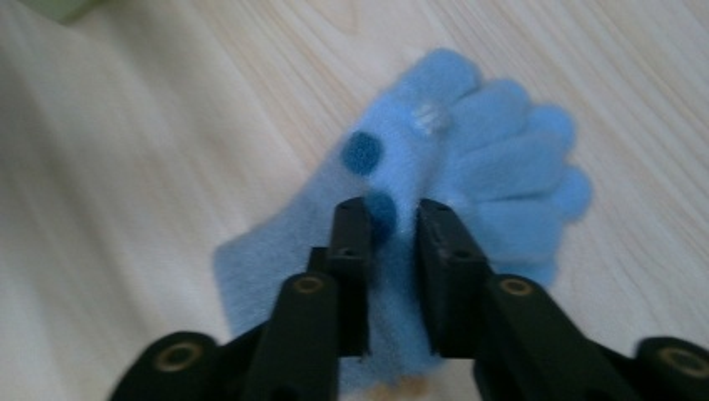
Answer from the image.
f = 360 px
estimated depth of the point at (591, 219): 0.131 m
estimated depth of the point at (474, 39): 0.145 m
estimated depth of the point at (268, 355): 0.052 m
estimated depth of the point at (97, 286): 0.148 m
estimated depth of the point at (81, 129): 0.159 m
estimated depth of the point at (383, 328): 0.084 m
